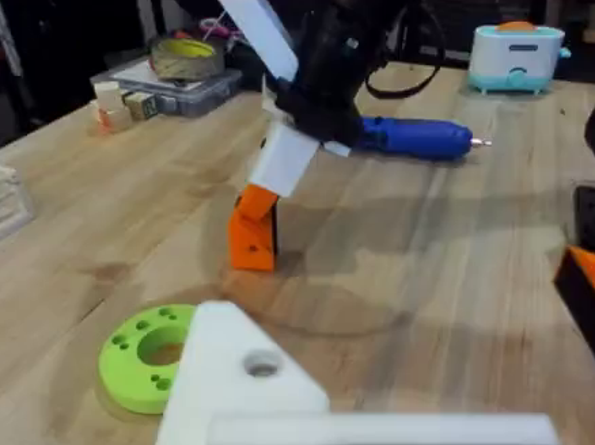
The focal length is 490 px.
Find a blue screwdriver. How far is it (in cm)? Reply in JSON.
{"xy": [438, 141], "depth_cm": 59.3}
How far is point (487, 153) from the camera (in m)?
0.63
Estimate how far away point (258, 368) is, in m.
0.11
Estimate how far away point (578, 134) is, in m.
0.68
